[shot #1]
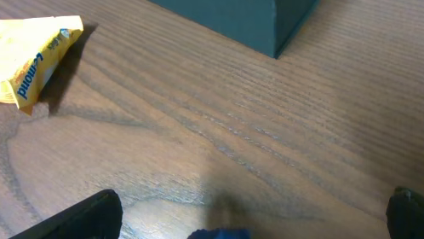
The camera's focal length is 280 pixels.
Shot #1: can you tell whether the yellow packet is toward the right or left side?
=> Left.
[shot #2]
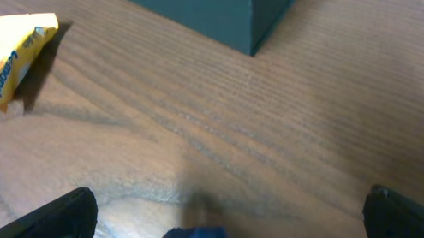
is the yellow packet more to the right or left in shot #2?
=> Left.
